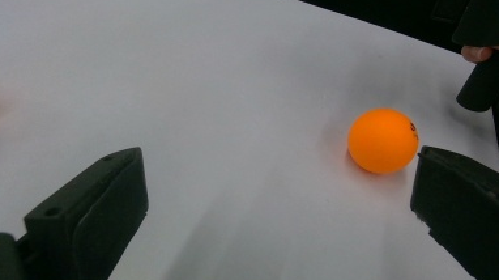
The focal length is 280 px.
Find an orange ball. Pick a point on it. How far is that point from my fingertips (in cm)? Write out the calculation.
Where the fingertips would meet: pixel (273, 158), depth ≈ 11.4 cm
Orange ball: pixel (383, 138), depth ≈ 16.2 cm
Ahead = object depth - fingertip depth = 16.2 - 11.4 = 4.8 cm
Right of the fingertips ≈ 6.7 cm
Down from the fingertips ≈ -0.9 cm
Distance = √(ahead² + right² + down²) = √(4.8² + 6.7² + (-0.9)²) = 8.3 cm
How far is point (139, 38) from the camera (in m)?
0.259
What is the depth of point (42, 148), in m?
0.160
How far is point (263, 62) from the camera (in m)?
0.264
